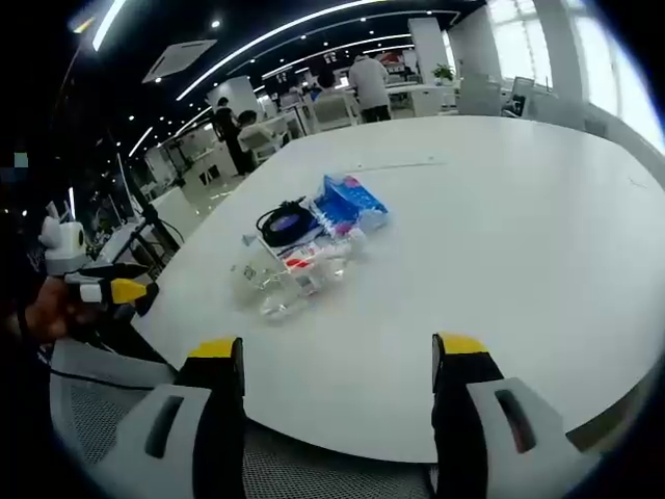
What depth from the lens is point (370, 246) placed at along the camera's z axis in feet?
1.074

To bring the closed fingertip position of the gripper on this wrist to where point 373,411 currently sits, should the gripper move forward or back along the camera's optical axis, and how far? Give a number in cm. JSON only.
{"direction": "forward", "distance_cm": 3.1}

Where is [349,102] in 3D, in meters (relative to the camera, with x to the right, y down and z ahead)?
(0.156, -1.607, 2.071)

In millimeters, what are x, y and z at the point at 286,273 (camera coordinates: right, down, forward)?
(-63, 35, 274)

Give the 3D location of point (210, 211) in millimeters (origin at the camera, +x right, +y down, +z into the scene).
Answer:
(-1830, -509, 2814)

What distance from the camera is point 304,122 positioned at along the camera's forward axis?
333.2 cm

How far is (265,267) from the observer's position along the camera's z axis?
294 mm

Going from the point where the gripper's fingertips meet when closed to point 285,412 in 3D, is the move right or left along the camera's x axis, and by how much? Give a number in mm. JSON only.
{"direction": "left", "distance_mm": 64}

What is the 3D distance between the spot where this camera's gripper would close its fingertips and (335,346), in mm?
112

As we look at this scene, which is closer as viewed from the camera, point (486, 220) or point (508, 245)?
point (508, 245)

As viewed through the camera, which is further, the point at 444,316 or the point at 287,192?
the point at 287,192

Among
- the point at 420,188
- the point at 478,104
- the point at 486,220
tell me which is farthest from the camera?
the point at 478,104

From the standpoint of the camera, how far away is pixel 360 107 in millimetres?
2324

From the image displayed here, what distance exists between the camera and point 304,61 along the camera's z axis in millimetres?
2337

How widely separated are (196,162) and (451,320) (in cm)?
594.1

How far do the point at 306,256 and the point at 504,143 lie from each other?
2.268 ft

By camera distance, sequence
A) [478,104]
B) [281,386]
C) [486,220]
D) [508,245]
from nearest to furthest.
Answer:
1. [281,386]
2. [508,245]
3. [486,220]
4. [478,104]

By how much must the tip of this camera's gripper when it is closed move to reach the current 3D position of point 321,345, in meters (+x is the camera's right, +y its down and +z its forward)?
(-0.027, 0.057, 0.102)

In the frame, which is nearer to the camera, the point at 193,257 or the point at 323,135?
the point at 193,257

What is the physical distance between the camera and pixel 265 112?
4233 mm

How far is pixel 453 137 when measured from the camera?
58.9 centimetres

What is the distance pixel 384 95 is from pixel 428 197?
251.9cm

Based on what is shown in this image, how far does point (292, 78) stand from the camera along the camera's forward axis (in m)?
2.735

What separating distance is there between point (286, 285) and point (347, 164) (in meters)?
0.435

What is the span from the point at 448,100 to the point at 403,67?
227.7 cm

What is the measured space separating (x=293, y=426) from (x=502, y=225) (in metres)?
0.387

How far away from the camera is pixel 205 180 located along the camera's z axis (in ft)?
14.386
